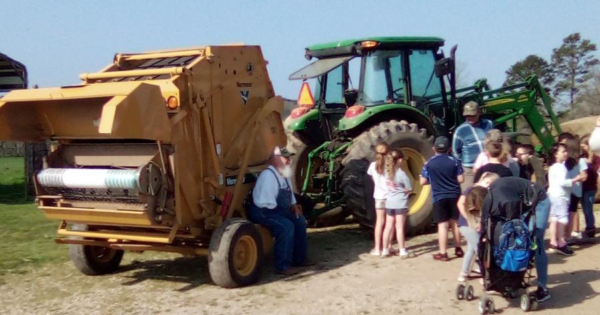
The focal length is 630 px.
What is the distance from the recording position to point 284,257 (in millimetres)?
6984

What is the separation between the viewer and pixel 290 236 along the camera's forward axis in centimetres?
700

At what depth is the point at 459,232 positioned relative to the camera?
743cm

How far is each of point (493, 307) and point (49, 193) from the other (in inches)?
178

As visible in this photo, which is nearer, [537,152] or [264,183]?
[264,183]

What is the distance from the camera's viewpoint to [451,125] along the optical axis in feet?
31.8

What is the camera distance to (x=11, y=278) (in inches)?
287

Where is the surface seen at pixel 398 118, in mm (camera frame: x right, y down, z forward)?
(1392, -557, 8984)

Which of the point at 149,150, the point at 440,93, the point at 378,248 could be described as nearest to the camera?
the point at 149,150

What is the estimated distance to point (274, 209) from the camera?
23.2ft

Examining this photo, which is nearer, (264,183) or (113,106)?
(113,106)

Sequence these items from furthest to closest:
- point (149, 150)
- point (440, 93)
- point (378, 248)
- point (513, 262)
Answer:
point (440, 93), point (378, 248), point (149, 150), point (513, 262)

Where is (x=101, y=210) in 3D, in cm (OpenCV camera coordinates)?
(-197, 53, 630)

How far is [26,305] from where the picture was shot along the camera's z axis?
6.29m

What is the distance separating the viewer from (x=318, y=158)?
30.9ft

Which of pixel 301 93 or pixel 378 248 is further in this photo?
pixel 301 93

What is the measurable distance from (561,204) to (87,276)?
218 inches

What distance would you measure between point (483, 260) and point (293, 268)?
233 cm

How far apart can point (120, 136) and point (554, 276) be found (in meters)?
4.49

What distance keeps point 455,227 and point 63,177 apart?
4365 millimetres

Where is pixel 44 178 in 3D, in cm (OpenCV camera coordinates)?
(-263, 21, 654)

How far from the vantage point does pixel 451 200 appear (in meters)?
7.21

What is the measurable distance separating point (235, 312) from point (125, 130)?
1908mm
